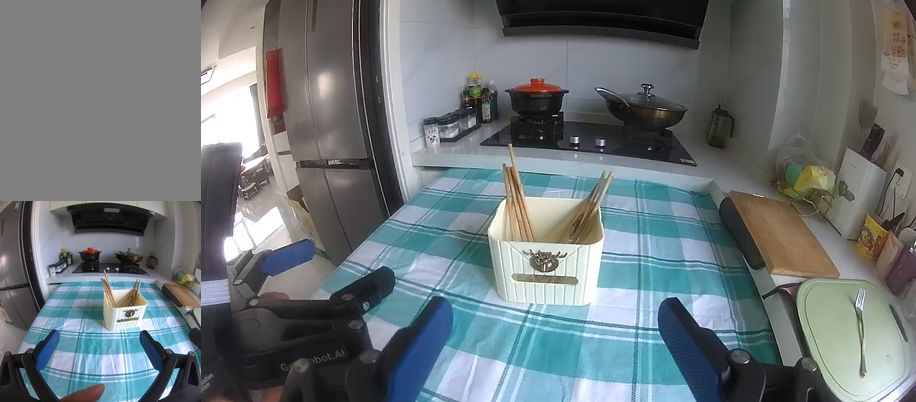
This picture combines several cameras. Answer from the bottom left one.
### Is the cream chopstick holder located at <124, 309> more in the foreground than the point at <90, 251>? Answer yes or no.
Yes

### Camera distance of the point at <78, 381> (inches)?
It's roughly 8.3 in from the lens.

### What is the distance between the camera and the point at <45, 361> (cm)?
Roughly 6.8 cm.

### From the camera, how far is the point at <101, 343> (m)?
The depth is 0.337 m.

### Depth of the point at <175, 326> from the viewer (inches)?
Close to 14.8 in.

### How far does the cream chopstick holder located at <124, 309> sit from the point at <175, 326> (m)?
Roughly 0.336 m.

